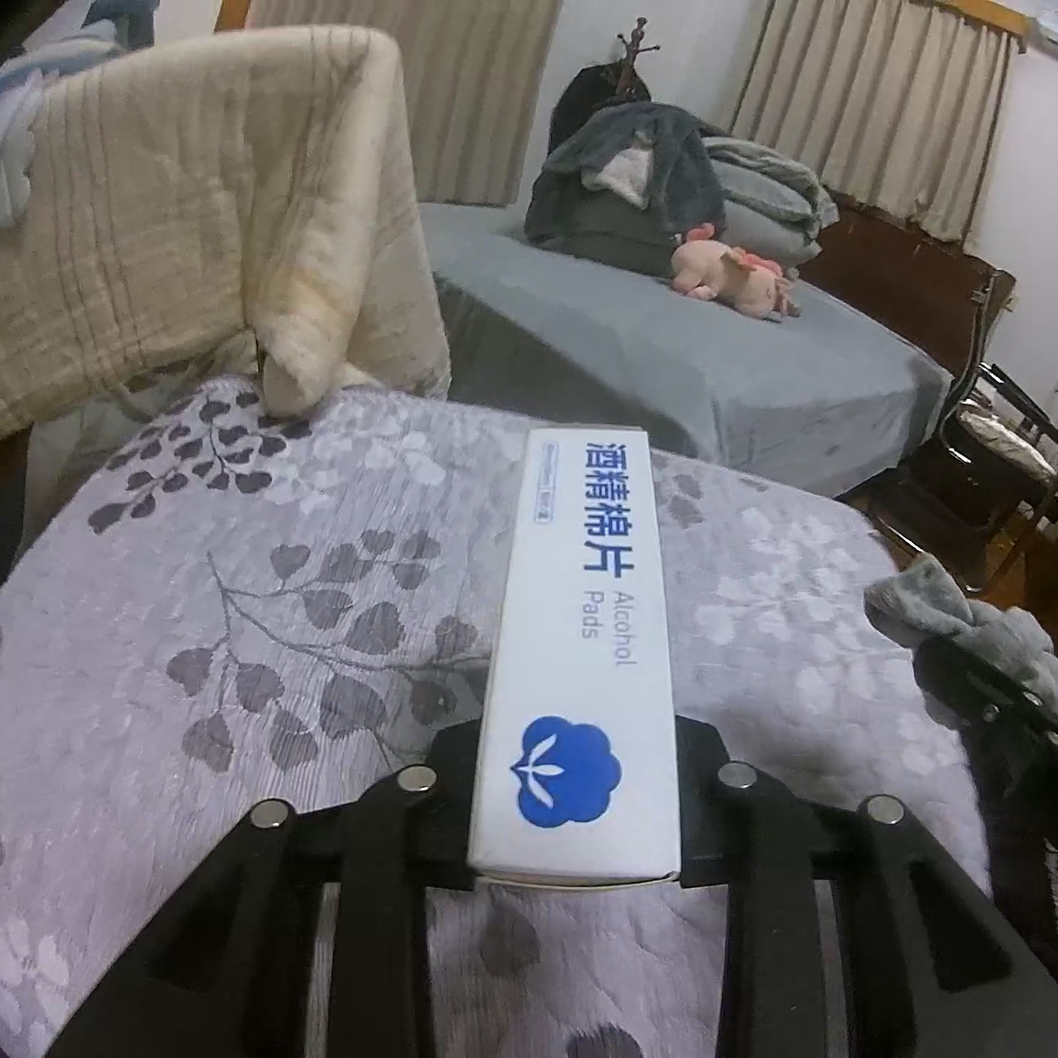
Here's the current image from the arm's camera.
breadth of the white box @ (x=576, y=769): 3.0 centimetres.
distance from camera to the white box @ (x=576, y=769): 7.1 centimetres.
